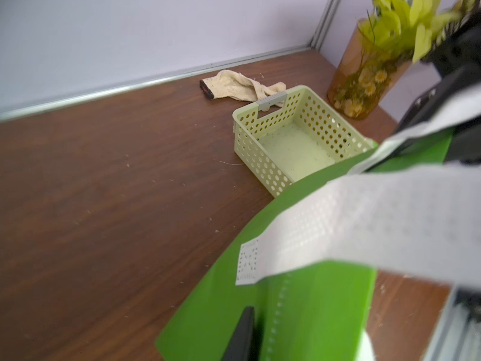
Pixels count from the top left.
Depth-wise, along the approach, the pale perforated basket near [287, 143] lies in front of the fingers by 40.9 centimetres.
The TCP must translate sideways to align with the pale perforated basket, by 5.0 centimetres right.
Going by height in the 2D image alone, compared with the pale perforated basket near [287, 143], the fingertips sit lower.
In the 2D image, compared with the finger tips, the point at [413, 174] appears higher.
